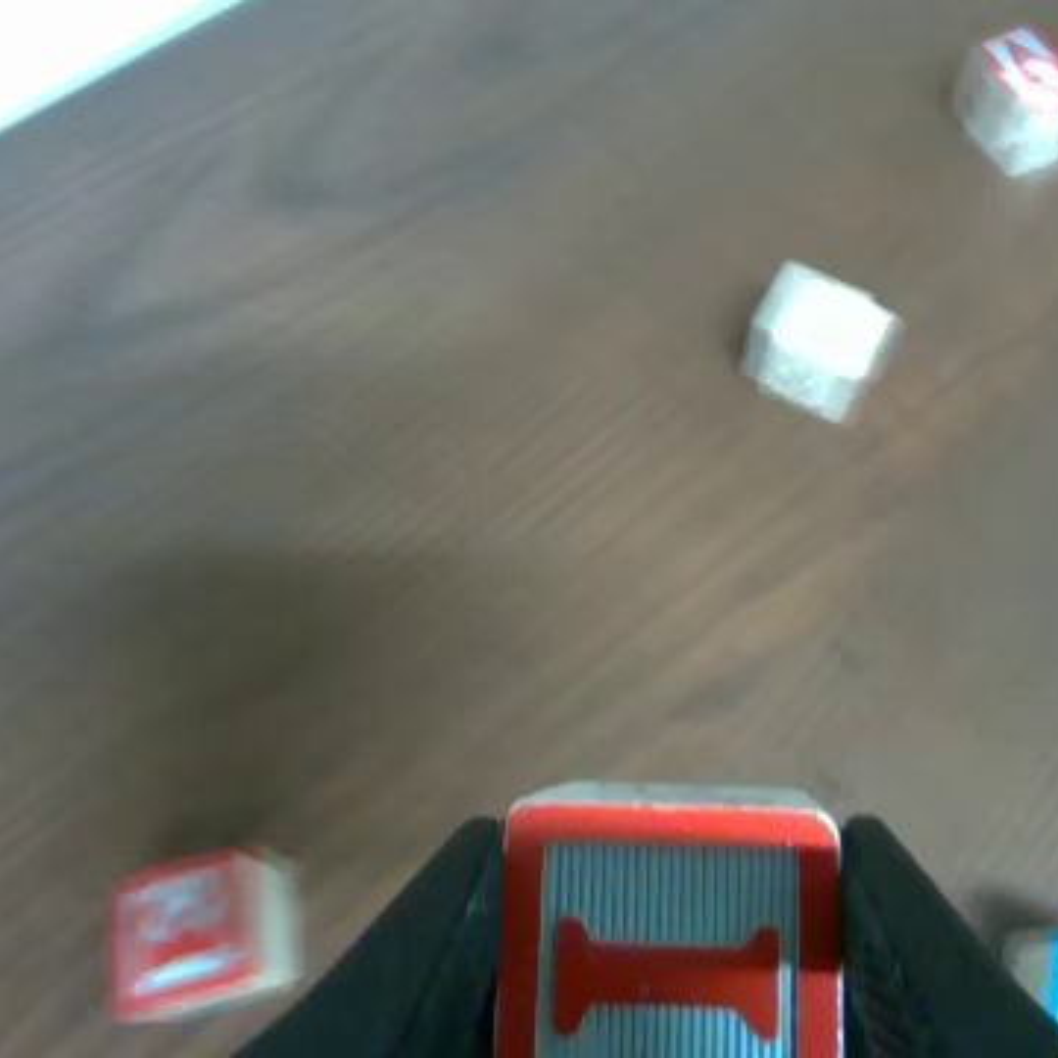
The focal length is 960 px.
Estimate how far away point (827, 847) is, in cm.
8.3
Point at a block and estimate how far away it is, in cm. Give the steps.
Position in the image: (824, 327)
Edges: (756, 312), (875, 372)
Size in the image = sqrt((875 - 756)**2 + (372 - 312)**2) = 133 px
True size ~ 4.2 cm
Depth = focal length * true size / size in the image = 960 * 4.2 / 133 = 30.3 cm
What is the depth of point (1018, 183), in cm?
37.4
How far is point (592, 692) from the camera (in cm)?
27.6
